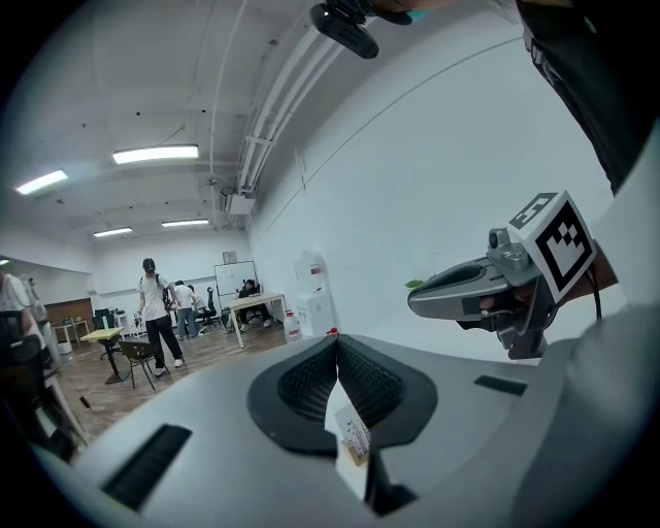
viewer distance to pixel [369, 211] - 1.11 m
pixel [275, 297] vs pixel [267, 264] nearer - pixel [275, 297]
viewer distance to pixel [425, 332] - 0.86 m
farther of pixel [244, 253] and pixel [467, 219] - pixel [244, 253]
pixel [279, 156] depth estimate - 2.21 m
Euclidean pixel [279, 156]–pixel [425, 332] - 2.95 m
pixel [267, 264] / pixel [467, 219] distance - 3.27 m
